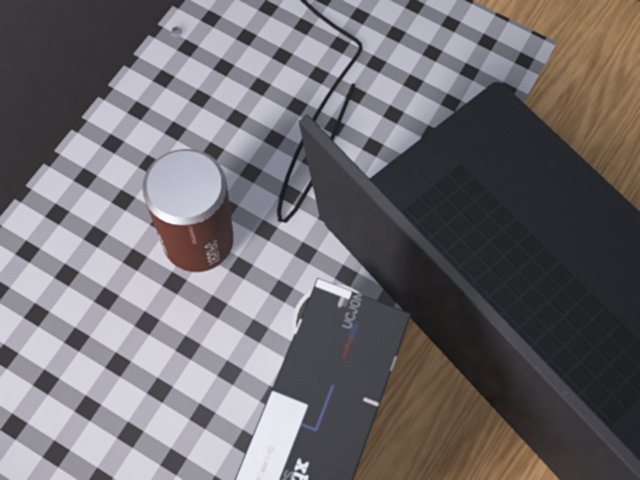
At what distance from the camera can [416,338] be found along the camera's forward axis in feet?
2.290

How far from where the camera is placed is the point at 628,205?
2.445ft

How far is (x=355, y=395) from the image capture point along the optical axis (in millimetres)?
391

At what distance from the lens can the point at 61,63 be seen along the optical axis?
1160mm

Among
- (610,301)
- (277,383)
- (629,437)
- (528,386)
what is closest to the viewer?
(277,383)

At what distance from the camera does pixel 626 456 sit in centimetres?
44.7

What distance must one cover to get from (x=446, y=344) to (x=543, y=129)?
260 millimetres

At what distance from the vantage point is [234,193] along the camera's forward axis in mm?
740

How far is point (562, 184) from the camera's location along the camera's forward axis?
0.750 metres

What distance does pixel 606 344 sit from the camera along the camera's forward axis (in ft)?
2.270

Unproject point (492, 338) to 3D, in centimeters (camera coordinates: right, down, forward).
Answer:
(11.1, 6.3, 49.8)

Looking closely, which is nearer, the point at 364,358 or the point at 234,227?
the point at 364,358

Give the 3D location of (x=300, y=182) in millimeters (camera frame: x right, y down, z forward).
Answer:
(-19, -56, 748)

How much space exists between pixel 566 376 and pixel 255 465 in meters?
0.392

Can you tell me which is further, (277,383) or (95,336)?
(95,336)

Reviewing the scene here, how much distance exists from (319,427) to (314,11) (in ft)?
1.797

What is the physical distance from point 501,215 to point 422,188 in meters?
0.079
